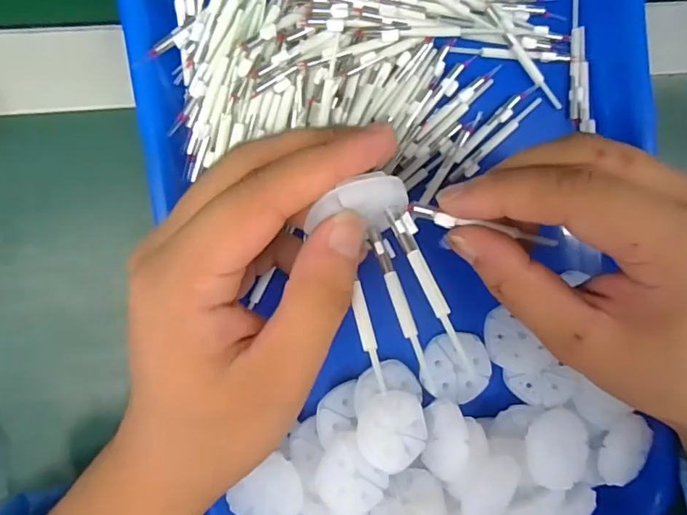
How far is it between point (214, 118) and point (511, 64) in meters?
0.155

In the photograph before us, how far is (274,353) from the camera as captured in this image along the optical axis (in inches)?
6.62

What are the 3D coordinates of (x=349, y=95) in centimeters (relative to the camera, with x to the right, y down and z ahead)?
(0.4, -8.0, 24.9)

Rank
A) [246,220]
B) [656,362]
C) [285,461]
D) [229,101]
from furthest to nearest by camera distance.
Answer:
[285,461]
[229,101]
[656,362]
[246,220]

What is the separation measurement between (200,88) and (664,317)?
20.9cm

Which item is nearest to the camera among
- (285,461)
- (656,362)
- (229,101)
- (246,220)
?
(246,220)

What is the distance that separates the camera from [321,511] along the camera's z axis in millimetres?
253

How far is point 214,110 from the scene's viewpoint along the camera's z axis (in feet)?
0.781

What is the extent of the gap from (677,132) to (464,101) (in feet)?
0.446

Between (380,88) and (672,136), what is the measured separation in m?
0.179

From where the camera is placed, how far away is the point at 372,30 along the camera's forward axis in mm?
243

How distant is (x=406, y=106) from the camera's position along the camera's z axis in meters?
0.255

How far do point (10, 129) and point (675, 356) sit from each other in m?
0.302

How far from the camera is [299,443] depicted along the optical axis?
0.865 ft

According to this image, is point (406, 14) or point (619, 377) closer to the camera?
point (619, 377)

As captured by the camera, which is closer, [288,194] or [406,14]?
[288,194]

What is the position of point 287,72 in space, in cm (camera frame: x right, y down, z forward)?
(-2.5, -8.6, 23.5)

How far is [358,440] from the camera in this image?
254 millimetres

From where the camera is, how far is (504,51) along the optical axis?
257 mm

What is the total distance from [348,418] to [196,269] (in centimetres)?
13.9

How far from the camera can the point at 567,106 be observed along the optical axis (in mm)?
268

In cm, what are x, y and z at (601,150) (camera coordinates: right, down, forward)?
(9.0, -3.7, 17.0)

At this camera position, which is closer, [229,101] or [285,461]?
[229,101]
